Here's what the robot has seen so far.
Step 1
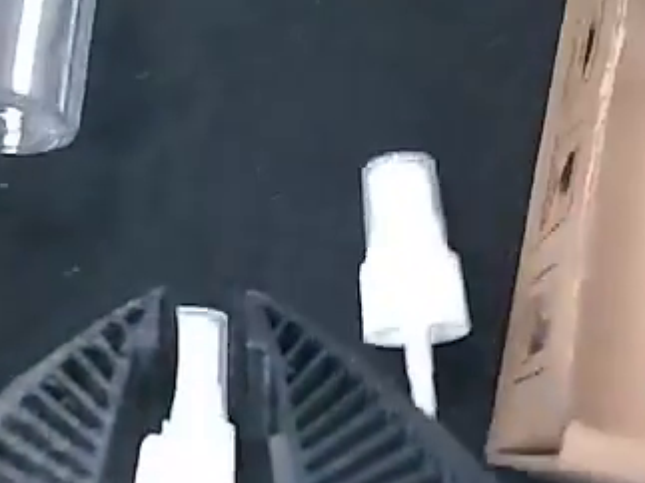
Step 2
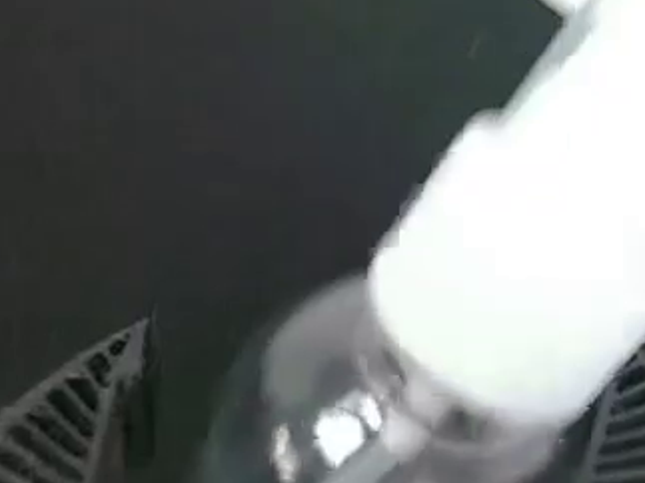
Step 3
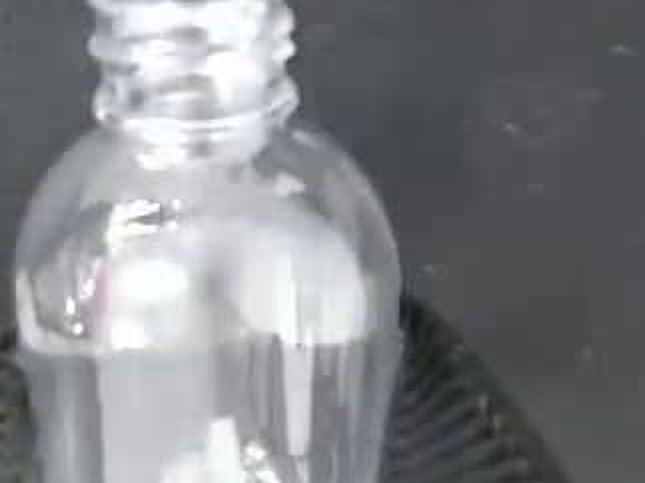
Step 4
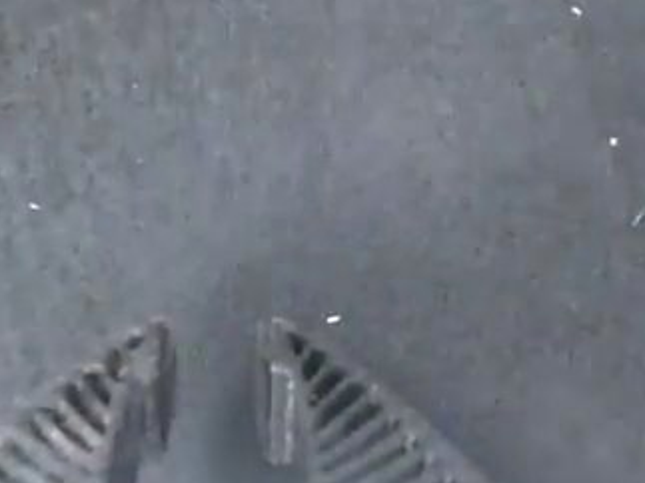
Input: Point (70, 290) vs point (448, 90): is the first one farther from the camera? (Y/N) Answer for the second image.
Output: N
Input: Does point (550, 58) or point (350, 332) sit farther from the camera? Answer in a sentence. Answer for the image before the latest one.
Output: The farther one is point (550, 58).
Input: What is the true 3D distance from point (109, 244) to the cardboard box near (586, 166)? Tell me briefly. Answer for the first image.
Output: 10.5 cm or so.
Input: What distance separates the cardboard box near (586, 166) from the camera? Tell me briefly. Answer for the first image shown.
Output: 17.1 cm, roughly.
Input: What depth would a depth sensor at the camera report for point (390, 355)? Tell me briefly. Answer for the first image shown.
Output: Maybe 20.3 cm.
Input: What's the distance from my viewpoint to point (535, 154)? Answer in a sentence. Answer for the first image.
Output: The camera is 21.6 cm from point (535, 154).
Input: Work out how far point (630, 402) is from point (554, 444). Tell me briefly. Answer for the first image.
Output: Looks like 5.6 cm.
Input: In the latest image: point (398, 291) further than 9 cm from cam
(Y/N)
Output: Y
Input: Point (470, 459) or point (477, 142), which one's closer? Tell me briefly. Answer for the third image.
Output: Looks like point (470, 459).
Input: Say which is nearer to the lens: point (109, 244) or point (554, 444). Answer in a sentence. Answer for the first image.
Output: Point (554, 444) sits closer.
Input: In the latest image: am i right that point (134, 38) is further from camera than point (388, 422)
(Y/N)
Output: Y
